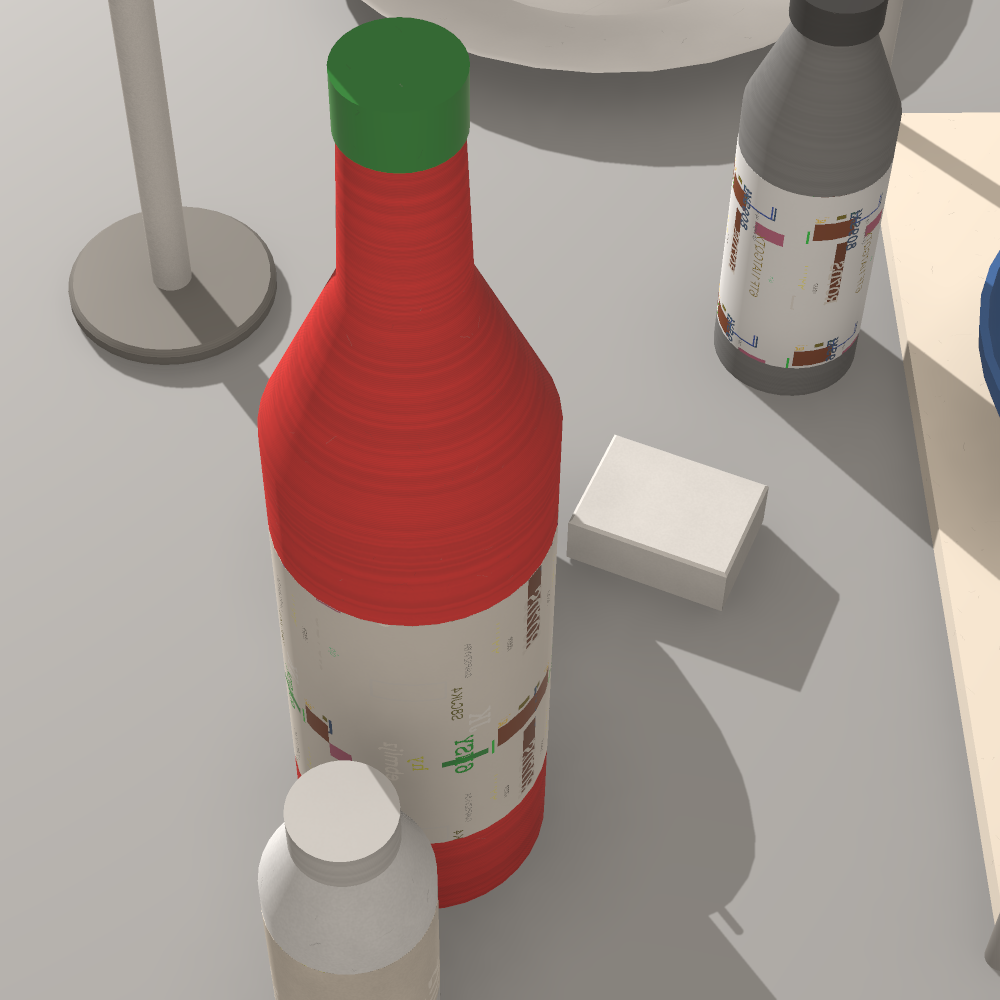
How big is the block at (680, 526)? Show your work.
Actual size ≈ 5.8 cm
Edges: (584, 492), (749, 550)
Size in the image = √((749 - 584)² + (550 - 492)²) = 175 px
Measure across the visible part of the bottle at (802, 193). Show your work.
Actual size ≈ 5.1 cm
Edges: (732, 184), (884, 204)
Size in the image = √((884 - 732)² + (204 - 184)²) = 153 px
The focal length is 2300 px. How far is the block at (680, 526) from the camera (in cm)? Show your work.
Distance from the camera = focal length · actual size / size in the image = 2300 · 5.8 / 175 = 76.2 cm
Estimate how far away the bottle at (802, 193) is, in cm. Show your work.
Distance from the camera = focal length · actual size / size in the image = 2300 · 5.1 / 153 = 76.7 cm
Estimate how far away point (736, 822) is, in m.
0.714
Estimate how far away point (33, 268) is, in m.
0.857
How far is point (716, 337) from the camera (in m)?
0.830
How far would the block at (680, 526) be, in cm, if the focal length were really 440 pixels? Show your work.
Distance from the camera = focal length · actual size / size in the image = 440 · 5.8 / 175 = 14.6 cm
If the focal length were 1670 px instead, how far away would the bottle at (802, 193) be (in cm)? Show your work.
Distance from the camera = focal length · actual size / size in the image = 1670 · 5.1 / 153 = 55.7 cm
